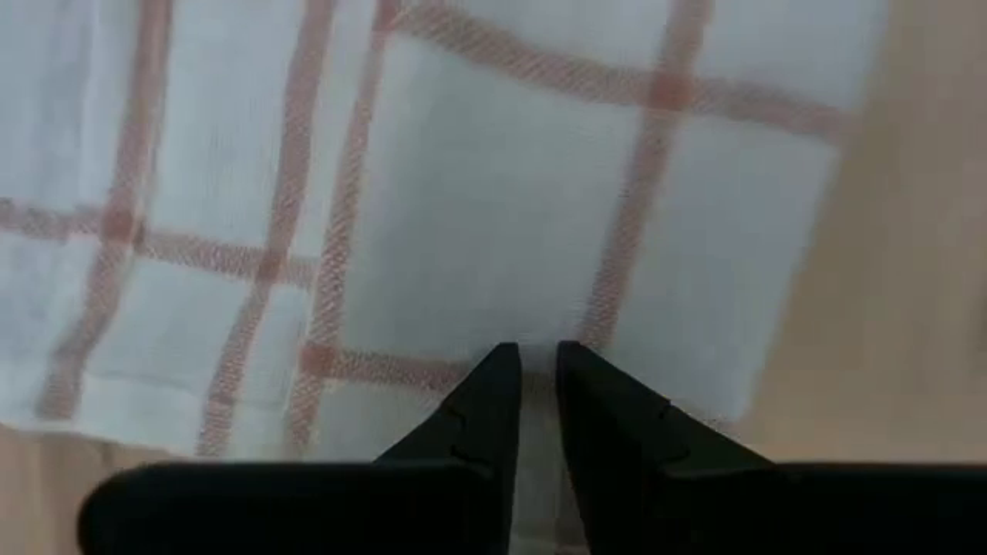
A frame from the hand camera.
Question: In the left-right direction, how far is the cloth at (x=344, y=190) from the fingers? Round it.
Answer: It comes to 0.04 m to the left.

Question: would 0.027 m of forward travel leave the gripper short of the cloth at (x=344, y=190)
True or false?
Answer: false

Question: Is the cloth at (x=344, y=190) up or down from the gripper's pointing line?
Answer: Move up.

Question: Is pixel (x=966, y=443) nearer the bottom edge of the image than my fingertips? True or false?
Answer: True.

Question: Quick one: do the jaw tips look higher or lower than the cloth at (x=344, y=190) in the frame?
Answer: The jaw tips are lower in the frame.

